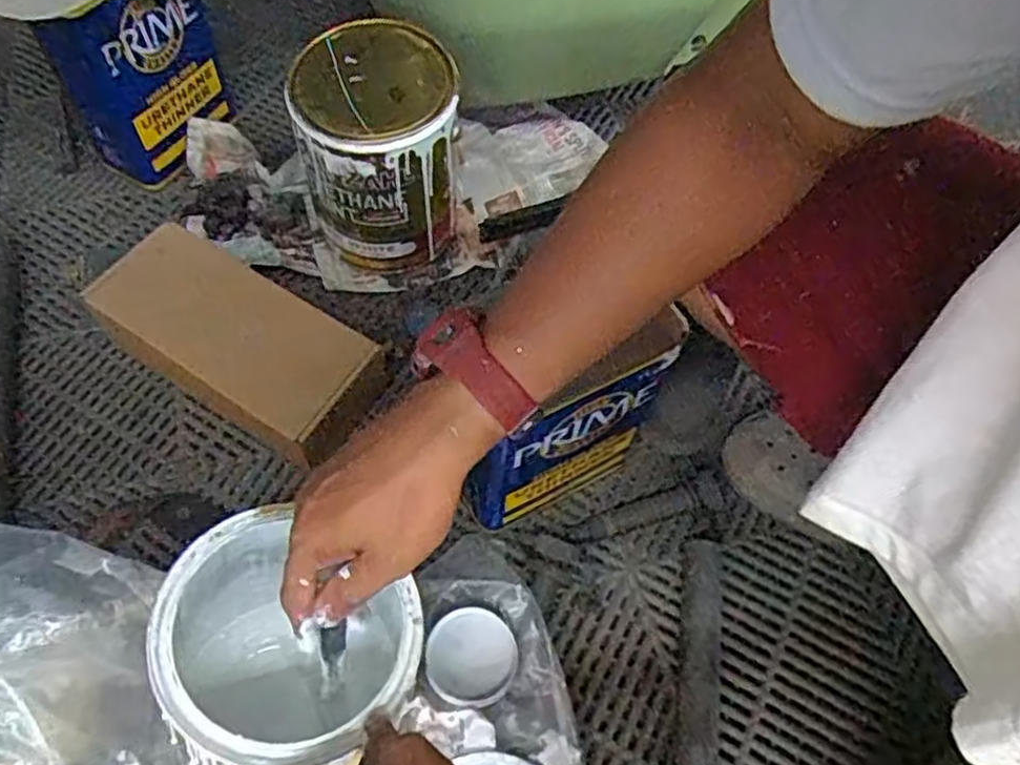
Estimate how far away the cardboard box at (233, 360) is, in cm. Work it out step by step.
Endpoints: (112, 264), (360, 424)
Real size ≈ 30.3 cm
Size in the image = √((360 - 112)² + (424 - 264)²) = 295 px
Focal length ≈ 750 px
Depth = focal length × real size / size in the image = 750 × 30.3 / 295 = 77.0 cm
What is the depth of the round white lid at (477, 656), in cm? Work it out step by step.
Endpoints: (472, 605), (472, 708)
Real size ≈ 8.6 cm
Size in the image = 708 - 605 = 103 px
Depth = focal length × real size / size in the image = 750 × 8.6 / 103 = 62.6 cm
